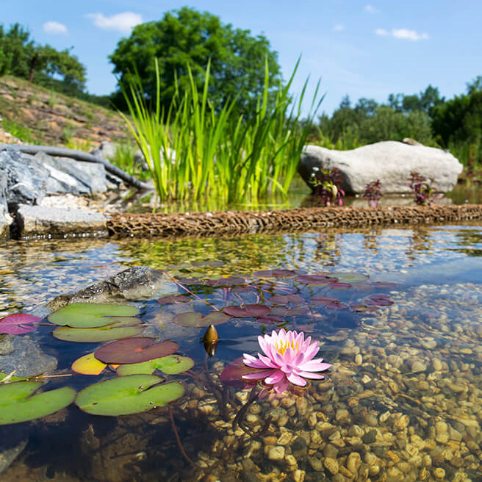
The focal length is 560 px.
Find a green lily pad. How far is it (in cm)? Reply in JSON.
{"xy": [128, 395], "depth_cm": 74.9}
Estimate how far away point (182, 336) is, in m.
0.832
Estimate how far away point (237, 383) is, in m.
0.774
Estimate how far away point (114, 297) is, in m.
0.905
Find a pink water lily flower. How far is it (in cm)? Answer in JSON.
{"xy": [286, 360], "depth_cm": 77.2}
